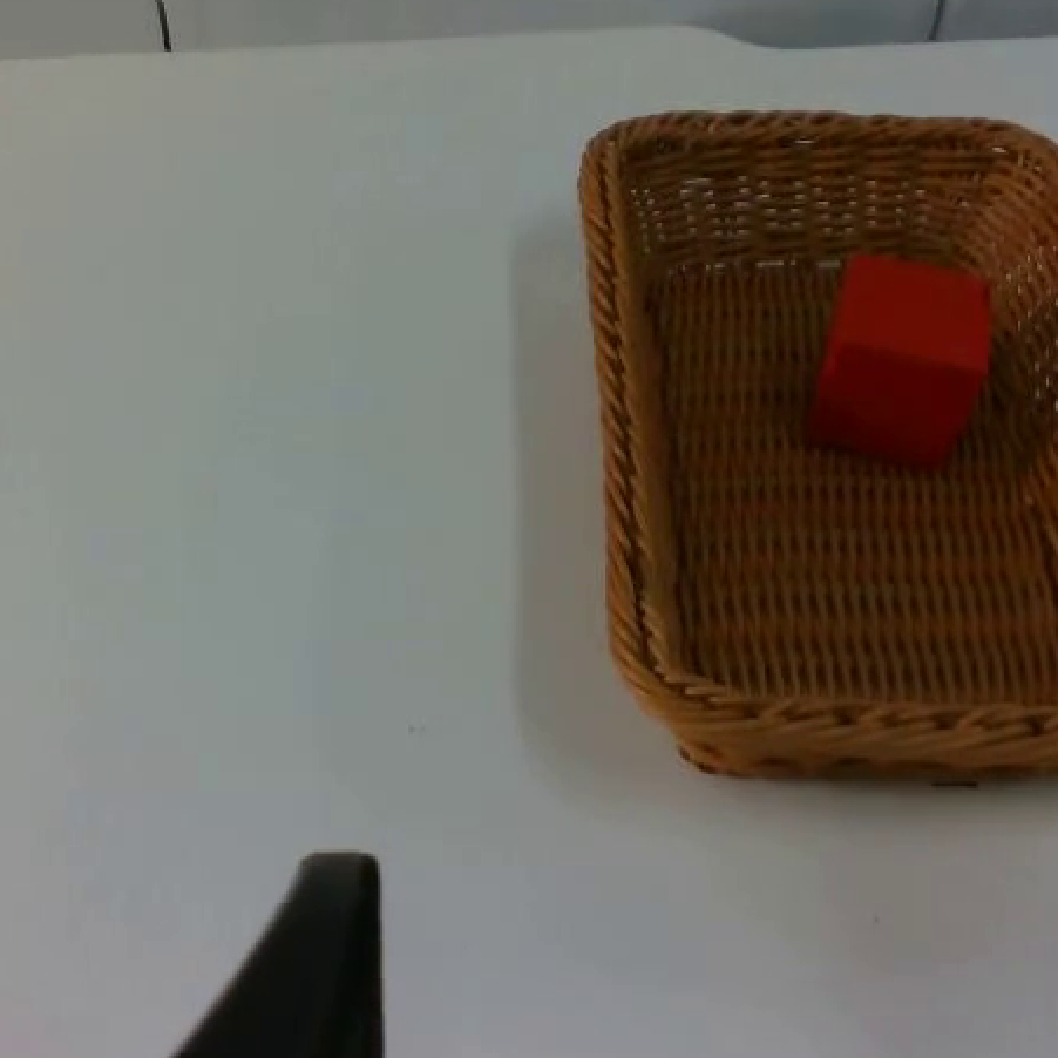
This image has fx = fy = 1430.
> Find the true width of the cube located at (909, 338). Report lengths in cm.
5.1cm
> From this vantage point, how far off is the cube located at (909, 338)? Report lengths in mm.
487mm
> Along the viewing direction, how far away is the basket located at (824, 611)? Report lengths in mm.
480mm
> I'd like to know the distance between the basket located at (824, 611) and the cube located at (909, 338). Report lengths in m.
0.096m
